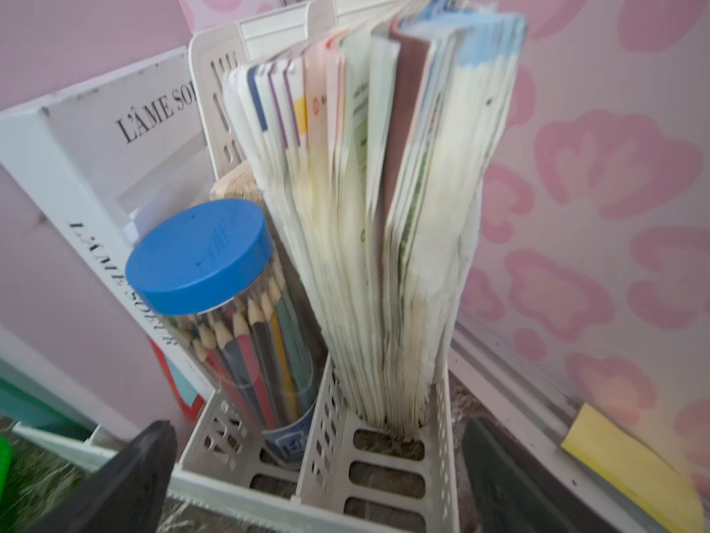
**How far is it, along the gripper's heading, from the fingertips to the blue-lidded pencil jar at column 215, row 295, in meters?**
Roughly 0.044 m.

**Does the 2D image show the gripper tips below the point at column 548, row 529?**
No.

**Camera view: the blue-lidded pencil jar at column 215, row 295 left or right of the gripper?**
Left!

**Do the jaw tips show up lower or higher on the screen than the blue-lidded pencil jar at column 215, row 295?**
Lower.

